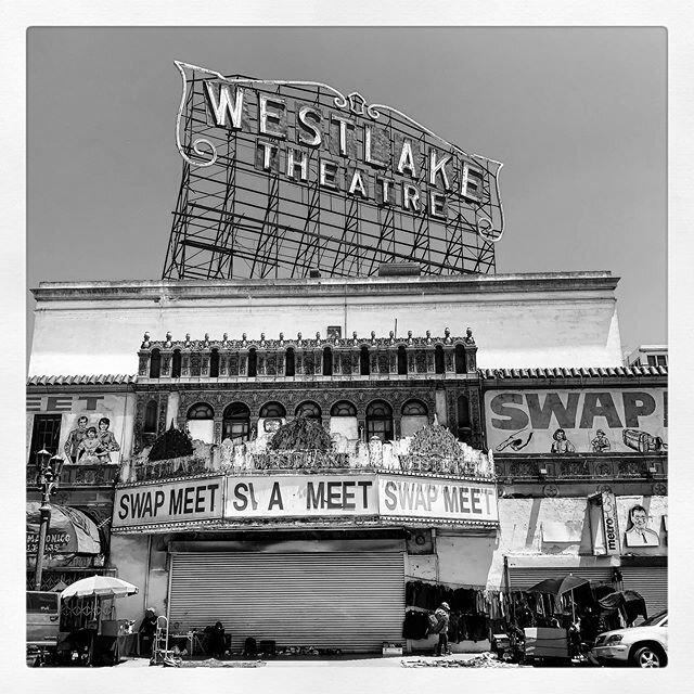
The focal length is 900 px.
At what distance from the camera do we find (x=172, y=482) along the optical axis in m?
26.9

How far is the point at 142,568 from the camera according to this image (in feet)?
91.5

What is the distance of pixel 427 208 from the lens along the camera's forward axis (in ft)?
120

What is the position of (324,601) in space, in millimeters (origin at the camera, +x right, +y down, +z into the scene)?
(-662, 7571, 26750)

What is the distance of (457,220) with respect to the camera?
122 feet

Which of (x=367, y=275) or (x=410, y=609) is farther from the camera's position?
(x=367, y=275)

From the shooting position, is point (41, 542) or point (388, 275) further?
point (388, 275)

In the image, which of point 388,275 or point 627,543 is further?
point 388,275

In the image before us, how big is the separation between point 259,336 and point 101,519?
26.6ft

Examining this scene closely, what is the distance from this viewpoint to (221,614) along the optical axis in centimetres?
2689

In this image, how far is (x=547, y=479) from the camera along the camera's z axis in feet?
93.8

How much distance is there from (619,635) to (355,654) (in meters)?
8.08

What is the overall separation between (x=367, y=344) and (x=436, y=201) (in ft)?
31.4

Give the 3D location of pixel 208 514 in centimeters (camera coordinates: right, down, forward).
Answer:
(-397, 481, 2581)

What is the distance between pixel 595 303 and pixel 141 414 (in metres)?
16.2

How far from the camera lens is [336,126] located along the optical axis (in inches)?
1391

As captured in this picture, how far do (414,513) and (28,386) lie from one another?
1372 centimetres

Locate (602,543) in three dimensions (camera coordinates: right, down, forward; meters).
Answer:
(7.91, 6.10, 27.84)

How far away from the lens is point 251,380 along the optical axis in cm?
2961

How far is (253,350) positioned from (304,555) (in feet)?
23.0

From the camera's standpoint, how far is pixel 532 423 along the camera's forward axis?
29.3 m
